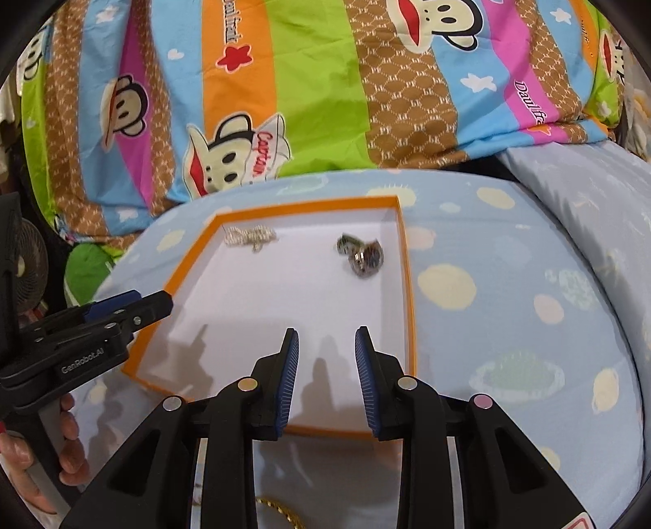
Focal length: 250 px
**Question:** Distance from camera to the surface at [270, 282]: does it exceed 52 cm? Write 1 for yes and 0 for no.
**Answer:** 0

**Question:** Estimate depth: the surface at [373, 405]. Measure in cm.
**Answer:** Roughly 7.1 cm from the viewpoint.

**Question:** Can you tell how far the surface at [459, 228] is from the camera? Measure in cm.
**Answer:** Maybe 22.5 cm.

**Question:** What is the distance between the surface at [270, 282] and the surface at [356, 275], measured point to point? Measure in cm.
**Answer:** My estimate is 7.6 cm.

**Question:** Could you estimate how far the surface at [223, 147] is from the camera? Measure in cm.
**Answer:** Its depth is about 38.0 cm.

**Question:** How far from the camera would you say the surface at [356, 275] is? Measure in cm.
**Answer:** 20.5 cm.

